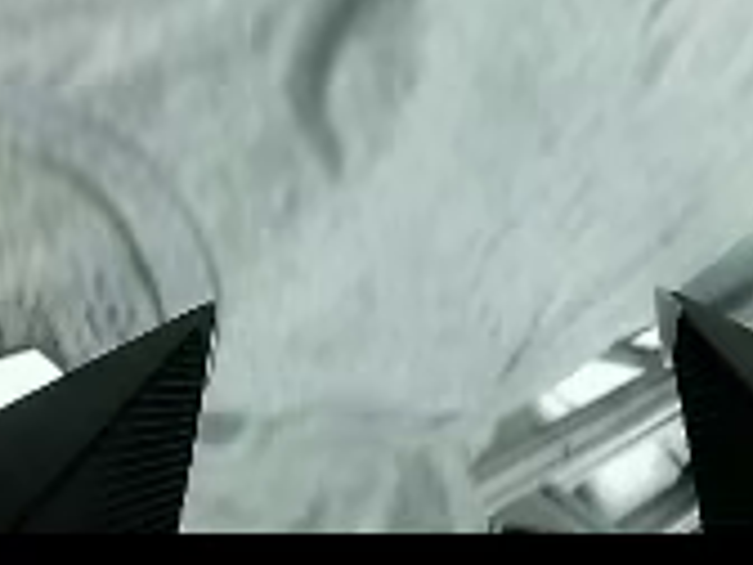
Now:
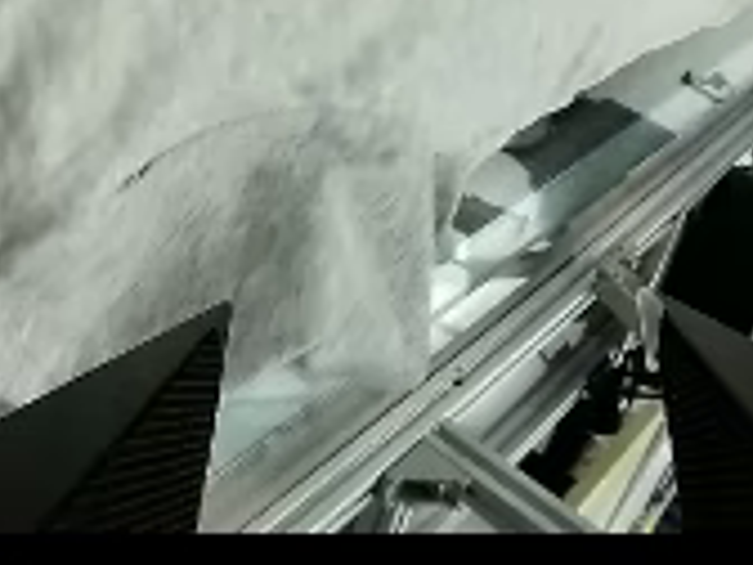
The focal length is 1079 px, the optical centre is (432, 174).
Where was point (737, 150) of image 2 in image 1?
out of view
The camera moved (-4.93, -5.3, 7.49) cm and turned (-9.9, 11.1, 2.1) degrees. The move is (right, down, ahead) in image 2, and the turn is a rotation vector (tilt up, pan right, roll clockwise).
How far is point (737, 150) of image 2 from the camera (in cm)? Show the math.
In image 1: out of view, so can't triangulate
Estimated depth ≈ 76.4 cm
